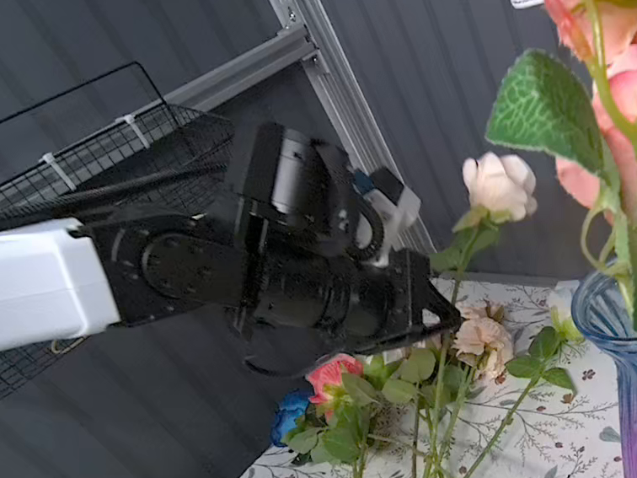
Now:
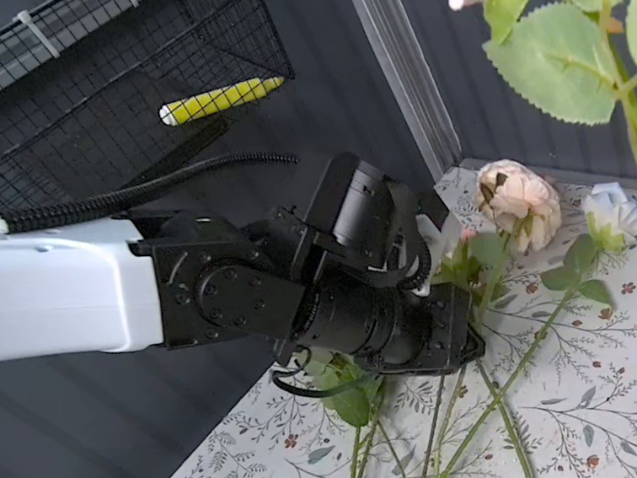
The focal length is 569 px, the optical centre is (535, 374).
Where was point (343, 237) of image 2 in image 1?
moved
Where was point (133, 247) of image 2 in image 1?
moved
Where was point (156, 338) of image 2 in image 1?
moved
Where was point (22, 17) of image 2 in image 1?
[47, 158]
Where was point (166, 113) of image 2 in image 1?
hidden
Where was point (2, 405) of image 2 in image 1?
out of view
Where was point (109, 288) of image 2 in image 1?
moved
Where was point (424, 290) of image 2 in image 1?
moved
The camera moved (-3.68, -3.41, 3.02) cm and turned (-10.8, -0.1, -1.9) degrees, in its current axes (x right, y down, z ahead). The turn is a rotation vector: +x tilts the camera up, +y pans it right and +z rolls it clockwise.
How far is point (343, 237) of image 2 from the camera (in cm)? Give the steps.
Same point in image 1: it moved, so can't triangulate
Depth by eye ≈ 36.7 cm
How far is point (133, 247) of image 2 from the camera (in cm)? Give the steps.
Same point in image 1: it moved, so can't triangulate
Depth by eye ≈ 29.9 cm
